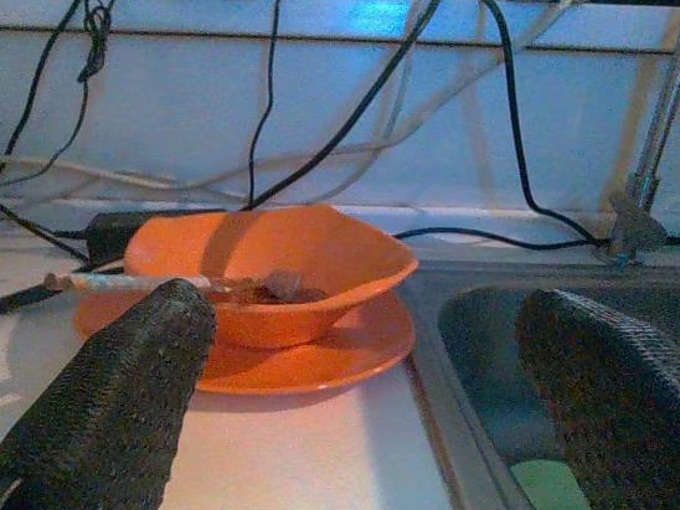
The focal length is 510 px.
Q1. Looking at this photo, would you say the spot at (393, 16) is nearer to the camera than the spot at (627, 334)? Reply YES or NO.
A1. NO

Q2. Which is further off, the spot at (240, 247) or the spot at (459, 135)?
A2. The spot at (459, 135)

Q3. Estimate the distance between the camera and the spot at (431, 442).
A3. 10.4 inches

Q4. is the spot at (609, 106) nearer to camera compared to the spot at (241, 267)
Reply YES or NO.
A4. NO

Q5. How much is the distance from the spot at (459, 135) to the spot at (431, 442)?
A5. 13.1 inches

